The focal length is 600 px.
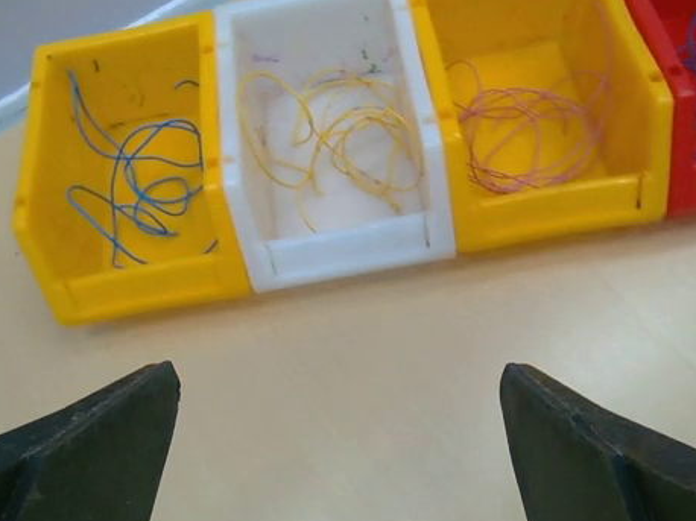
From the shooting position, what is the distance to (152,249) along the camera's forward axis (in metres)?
0.398

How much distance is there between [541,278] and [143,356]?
0.250 metres

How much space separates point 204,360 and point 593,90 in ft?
0.976

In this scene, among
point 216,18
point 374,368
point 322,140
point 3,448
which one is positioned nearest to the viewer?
point 3,448

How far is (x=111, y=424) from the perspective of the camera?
0.368ft

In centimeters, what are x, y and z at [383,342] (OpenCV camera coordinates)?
(2.1, 4.9, 35.1)

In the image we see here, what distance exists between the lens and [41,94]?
0.391m

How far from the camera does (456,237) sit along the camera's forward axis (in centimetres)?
33.7

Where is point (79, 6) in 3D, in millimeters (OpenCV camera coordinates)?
(-213, -200, 490)

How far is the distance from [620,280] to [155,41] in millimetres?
329

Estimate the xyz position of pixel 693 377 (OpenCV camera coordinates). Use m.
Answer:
(0.190, 0.064, 0.315)

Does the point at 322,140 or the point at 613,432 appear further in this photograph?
the point at 322,140

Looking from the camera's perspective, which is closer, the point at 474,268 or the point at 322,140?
the point at 474,268

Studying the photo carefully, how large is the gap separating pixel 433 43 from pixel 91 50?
0.738 ft

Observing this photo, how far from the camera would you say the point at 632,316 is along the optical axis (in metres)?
0.337

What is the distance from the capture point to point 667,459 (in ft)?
0.270

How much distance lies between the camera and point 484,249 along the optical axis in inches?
14.60

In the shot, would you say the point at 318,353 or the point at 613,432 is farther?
the point at 318,353

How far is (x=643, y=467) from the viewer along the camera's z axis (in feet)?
0.260

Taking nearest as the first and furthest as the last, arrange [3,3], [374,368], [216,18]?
[374,368], [216,18], [3,3]

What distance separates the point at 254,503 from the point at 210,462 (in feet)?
0.117

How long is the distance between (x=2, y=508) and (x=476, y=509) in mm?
267

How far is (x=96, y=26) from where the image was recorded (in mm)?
508
